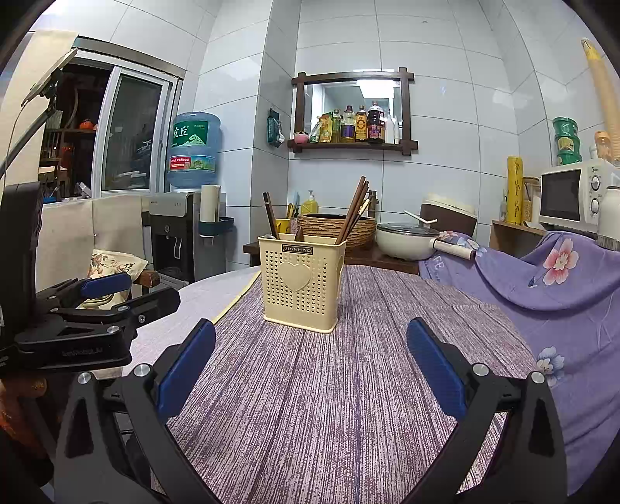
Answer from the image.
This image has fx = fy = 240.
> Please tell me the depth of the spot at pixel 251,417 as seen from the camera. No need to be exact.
205 mm
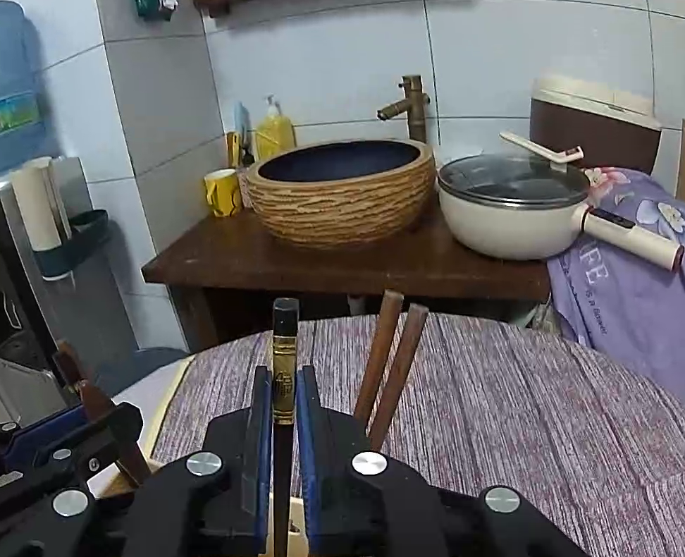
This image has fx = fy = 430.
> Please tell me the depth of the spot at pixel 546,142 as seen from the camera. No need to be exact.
784 mm
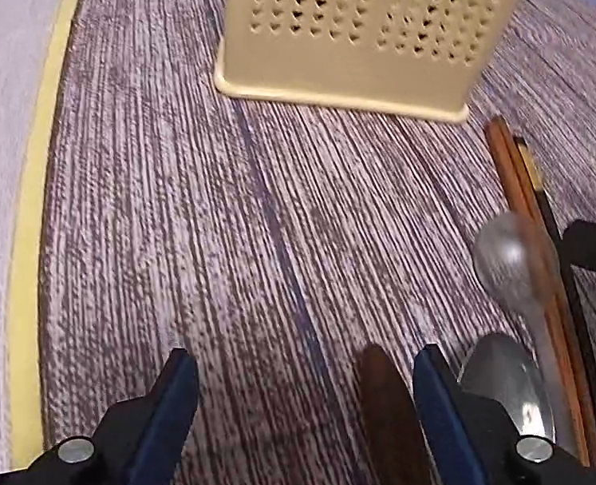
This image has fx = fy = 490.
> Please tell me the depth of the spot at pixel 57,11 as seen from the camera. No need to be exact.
257 mm
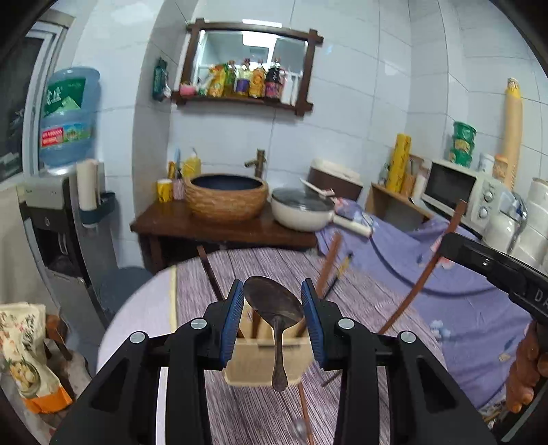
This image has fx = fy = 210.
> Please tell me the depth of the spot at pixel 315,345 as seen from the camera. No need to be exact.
78 mm
